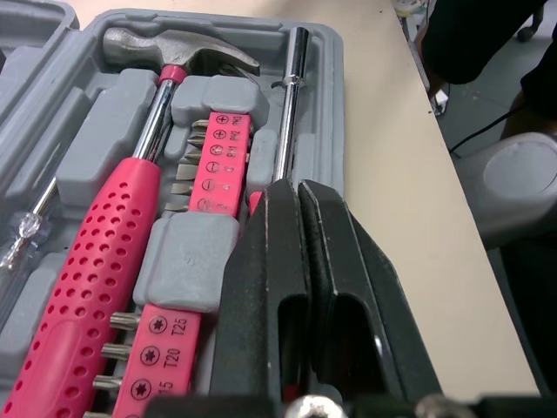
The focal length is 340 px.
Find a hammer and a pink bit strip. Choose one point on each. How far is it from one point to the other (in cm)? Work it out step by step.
Hammer: pixel (173, 45), depth ≈ 15.6 cm
Pink bit strip: pixel (214, 170), depth ≈ 11.5 cm
Gap across the image ≈ 6.8 cm
Depth gap = 15.6 - 11.5 = 4.1 cm
Total distance = √(gap across the image² + depth gap²) = √(6.8² + 4.1²) = 7.9 cm
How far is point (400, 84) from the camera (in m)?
0.167
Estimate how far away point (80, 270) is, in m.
0.093
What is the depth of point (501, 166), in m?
0.281
